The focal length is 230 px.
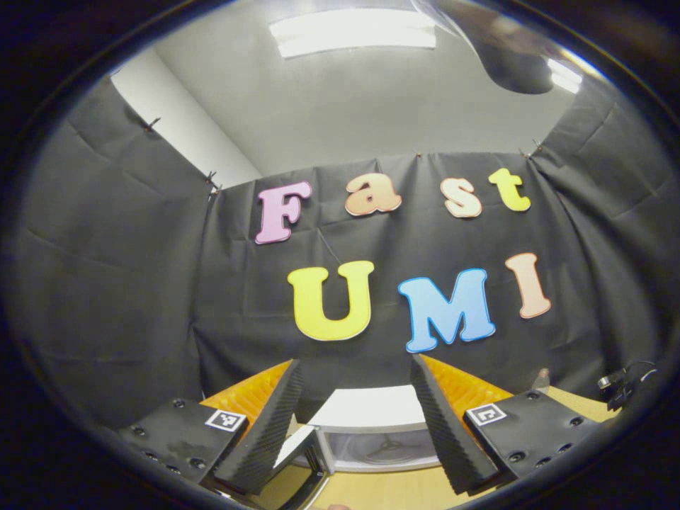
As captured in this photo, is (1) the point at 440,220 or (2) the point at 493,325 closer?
(2) the point at 493,325

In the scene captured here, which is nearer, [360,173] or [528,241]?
[528,241]

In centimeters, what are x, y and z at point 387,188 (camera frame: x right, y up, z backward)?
(21.3, 34.6, -98.3)

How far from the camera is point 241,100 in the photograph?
4.928ft

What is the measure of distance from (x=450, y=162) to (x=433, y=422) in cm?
122.9

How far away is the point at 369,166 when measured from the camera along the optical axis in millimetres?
1065

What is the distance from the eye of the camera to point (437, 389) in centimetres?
9.2

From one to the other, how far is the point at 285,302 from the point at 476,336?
0.75m

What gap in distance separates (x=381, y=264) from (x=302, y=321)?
0.40 metres

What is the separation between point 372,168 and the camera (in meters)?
1.06

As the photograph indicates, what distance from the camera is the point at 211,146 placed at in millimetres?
1673

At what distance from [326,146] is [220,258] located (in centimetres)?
187.0

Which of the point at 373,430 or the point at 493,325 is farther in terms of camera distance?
the point at 493,325

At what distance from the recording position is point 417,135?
194.9 centimetres

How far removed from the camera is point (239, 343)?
0.81m

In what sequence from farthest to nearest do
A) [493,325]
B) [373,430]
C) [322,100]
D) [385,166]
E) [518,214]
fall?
1. [322,100]
2. [385,166]
3. [518,214]
4. [493,325]
5. [373,430]

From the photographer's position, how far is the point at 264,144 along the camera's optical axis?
6.988 feet

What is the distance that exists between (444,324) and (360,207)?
0.65m

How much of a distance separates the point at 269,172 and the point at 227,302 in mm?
2255

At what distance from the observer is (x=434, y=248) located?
0.84 m

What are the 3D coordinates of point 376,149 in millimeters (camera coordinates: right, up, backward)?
(384, 1315, -2206)

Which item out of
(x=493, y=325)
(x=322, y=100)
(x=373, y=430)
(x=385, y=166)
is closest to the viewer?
(x=373, y=430)

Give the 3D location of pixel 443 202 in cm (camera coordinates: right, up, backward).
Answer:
(45.6, 26.5, -90.4)
